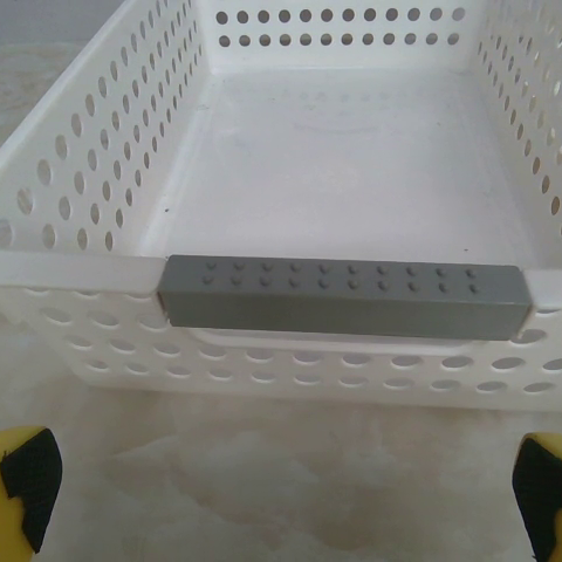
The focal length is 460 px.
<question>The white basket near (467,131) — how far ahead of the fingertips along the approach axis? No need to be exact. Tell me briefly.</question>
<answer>22 centimetres or so.</answer>
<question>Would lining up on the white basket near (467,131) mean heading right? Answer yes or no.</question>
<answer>Yes</answer>
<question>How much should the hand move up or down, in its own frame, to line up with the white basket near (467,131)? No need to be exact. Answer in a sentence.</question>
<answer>Shift 3 centimetres up to line up.</answer>
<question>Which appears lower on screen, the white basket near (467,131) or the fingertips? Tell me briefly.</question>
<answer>The fingertips are lower in the image.</answer>
